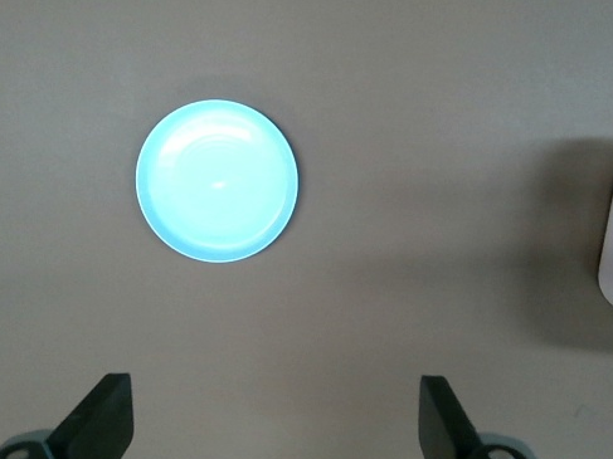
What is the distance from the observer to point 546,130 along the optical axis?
563 mm

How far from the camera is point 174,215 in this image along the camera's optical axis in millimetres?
577

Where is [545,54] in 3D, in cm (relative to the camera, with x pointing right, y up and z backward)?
(27.4, 20.1, -55.0)

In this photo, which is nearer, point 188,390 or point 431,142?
point 431,142

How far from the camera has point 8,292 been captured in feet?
1.964

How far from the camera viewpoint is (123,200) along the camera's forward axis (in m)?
0.580

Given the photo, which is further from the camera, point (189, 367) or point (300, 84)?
point (189, 367)

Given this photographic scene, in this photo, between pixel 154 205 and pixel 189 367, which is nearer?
pixel 154 205

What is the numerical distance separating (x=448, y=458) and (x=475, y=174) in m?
0.496

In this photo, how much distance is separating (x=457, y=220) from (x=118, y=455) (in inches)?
19.80

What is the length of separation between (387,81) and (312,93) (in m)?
0.087

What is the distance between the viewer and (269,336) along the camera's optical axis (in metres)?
0.603

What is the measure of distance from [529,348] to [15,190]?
654 millimetres

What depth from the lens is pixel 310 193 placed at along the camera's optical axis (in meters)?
0.577

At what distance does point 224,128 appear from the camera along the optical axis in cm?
56.0

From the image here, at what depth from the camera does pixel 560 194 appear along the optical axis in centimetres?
57.4

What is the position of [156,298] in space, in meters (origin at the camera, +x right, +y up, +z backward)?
(-0.183, -0.084, -0.598)

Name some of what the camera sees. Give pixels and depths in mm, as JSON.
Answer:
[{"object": "empty light blue plate", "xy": [217, 179], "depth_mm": 570}]
